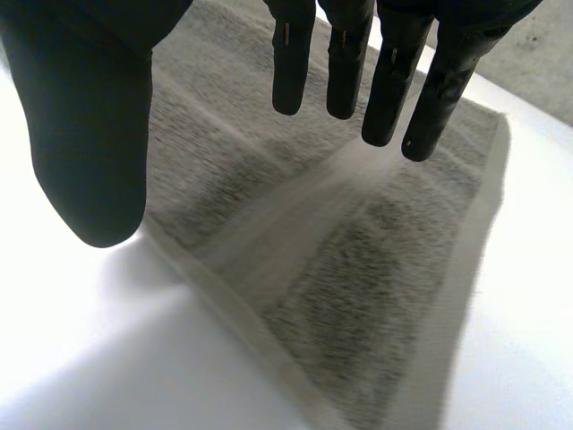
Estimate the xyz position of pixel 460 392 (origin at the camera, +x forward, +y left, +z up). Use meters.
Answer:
(0.215, -0.109, -0.111)

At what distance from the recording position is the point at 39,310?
184 millimetres

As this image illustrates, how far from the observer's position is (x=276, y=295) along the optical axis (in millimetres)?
224

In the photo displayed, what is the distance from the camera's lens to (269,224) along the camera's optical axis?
25.7 centimetres

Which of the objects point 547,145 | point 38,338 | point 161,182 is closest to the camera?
point 38,338

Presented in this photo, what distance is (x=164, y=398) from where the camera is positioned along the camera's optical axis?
6.86 inches

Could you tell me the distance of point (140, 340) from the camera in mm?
187

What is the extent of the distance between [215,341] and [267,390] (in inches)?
1.50

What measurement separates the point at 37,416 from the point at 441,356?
22.5 cm

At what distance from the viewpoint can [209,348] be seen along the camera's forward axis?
0.634ft

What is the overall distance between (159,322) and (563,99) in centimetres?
64.6

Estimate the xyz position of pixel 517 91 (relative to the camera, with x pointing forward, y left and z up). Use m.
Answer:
(0.568, -0.381, 0.195)

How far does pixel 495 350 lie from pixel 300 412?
14.5 centimetres

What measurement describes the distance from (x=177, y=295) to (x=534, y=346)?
0.807ft

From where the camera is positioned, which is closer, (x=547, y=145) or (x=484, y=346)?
(x=484, y=346)

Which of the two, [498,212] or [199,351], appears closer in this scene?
[199,351]

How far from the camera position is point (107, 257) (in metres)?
0.210

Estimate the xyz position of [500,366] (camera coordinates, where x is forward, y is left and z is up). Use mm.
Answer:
(231, -143, -102)

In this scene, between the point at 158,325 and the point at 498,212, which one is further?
the point at 498,212

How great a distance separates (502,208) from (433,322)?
16.6 centimetres

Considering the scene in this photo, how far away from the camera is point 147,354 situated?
184mm

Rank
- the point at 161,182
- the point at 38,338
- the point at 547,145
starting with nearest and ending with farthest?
the point at 38,338, the point at 161,182, the point at 547,145

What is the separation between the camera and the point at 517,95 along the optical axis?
56.9 cm
